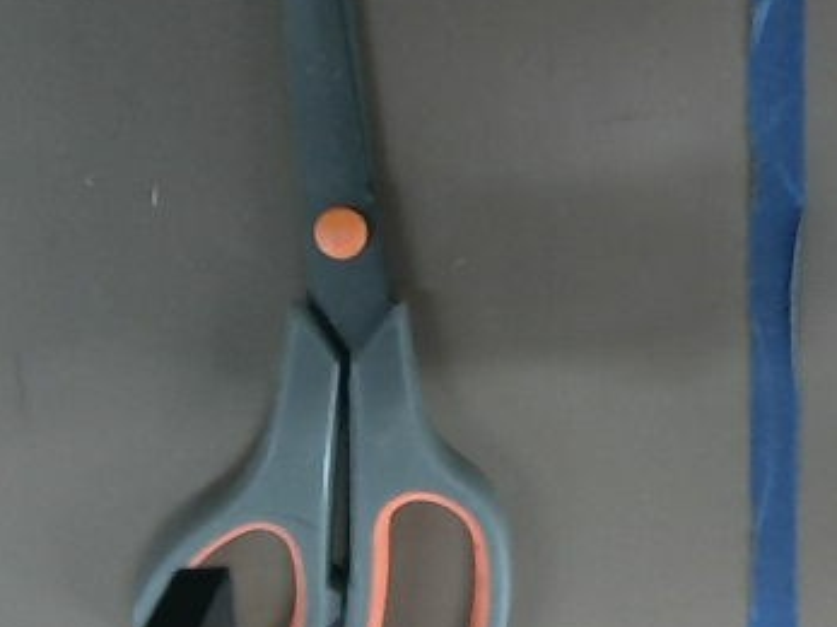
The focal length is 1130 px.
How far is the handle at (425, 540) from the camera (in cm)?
23.9
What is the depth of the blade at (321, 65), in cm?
20.7
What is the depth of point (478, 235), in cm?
23.3
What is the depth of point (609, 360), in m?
0.240
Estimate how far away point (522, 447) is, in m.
0.246
